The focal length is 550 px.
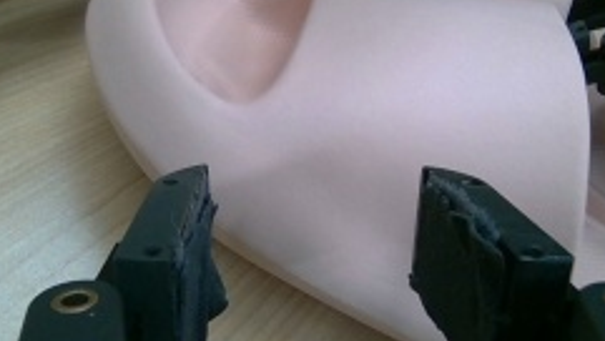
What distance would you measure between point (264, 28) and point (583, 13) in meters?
0.114

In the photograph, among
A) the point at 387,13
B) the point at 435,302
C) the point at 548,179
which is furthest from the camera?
the point at 387,13

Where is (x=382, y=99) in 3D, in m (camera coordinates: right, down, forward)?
(0.022, -0.019, 0.153)

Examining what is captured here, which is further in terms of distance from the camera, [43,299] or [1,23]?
[1,23]

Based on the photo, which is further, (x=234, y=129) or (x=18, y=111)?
(x=18, y=111)

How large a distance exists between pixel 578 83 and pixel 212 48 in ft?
0.357

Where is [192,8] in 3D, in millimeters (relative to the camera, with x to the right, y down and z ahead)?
(-36, -53, 179)

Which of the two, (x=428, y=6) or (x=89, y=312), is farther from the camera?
(x=428, y=6)

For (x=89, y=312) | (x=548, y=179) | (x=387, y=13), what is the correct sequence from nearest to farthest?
1. (x=89, y=312)
2. (x=548, y=179)
3. (x=387, y=13)

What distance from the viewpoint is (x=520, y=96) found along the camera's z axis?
154mm

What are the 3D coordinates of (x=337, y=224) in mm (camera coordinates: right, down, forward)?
(9, 15, 151)

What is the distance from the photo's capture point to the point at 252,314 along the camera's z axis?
0.576 ft

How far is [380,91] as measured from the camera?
0.154 meters

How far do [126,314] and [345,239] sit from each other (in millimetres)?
85

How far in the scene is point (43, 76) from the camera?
186mm

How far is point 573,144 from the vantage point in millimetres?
148

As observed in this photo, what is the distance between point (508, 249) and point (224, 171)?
0.089 metres

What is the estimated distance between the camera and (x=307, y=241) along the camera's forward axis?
6.03 inches

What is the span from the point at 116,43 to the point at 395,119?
0.271ft

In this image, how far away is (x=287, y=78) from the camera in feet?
0.517

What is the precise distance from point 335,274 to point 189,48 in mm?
85

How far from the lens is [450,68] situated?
158mm

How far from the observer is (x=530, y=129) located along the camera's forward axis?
0.151 m
